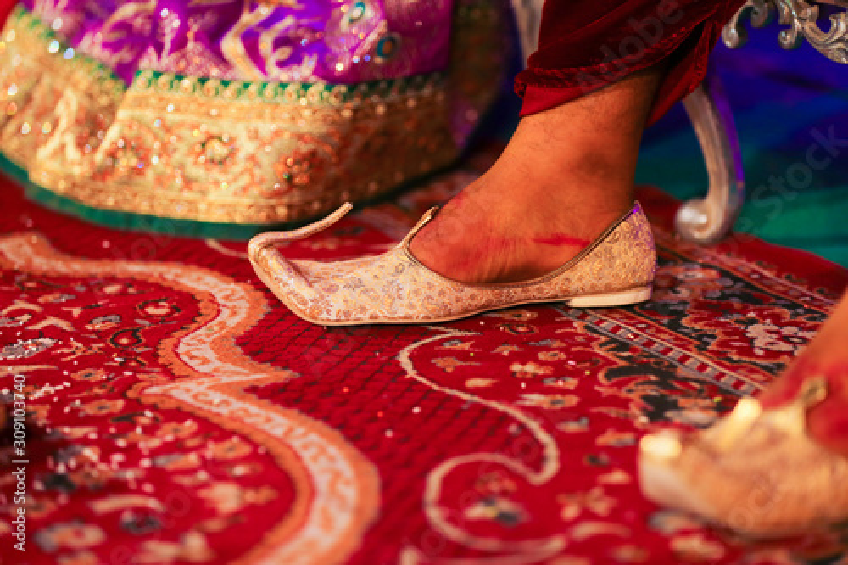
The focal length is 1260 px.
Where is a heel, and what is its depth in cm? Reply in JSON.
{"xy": [611, 299], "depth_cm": 91.2}
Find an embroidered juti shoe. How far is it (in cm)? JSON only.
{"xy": [445, 296], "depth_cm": 87.5}
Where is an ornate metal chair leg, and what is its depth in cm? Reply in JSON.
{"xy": [718, 167], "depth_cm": 104.4}
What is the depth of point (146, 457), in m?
0.728
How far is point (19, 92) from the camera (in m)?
1.219
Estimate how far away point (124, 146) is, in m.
1.111
